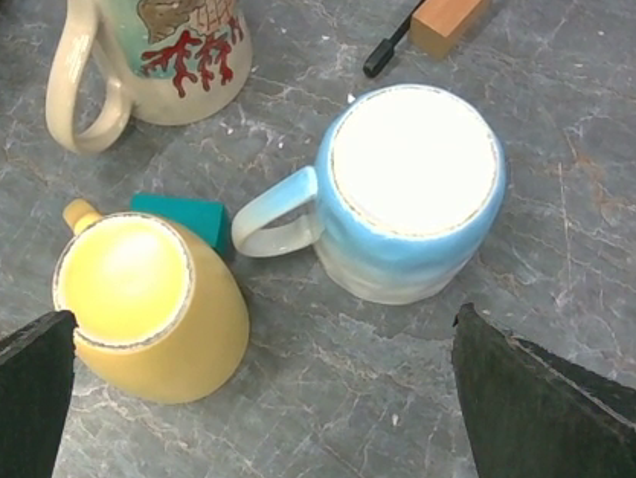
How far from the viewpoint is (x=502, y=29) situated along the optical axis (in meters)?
0.41

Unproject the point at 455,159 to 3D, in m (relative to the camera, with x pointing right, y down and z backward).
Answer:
(0.057, -0.033, -0.285)

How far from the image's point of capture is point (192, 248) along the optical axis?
0.867 ft

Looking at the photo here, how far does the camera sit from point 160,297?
250 mm

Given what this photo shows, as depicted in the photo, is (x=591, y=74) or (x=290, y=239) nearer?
(x=290, y=239)

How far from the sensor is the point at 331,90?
0.40 m

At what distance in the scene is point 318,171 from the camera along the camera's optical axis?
289mm

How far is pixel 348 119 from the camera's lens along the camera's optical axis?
0.29 m

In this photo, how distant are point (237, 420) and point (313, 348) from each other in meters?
0.05

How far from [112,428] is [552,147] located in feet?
0.94

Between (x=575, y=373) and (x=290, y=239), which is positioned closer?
(x=575, y=373)

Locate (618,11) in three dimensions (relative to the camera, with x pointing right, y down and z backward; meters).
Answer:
(0.181, -0.138, -0.414)

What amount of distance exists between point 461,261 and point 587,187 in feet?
0.38

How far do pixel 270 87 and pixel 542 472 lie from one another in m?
0.33

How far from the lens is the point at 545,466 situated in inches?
4.00

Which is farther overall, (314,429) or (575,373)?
(314,429)

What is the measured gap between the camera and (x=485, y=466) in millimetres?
130
